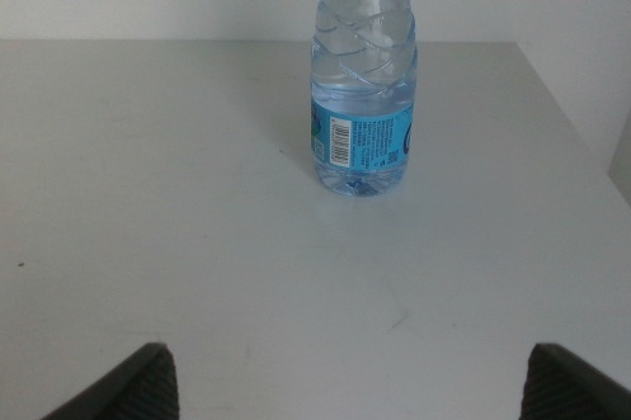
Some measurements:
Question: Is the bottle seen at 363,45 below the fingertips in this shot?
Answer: no

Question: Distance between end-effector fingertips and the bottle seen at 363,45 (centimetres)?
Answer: 24 centimetres

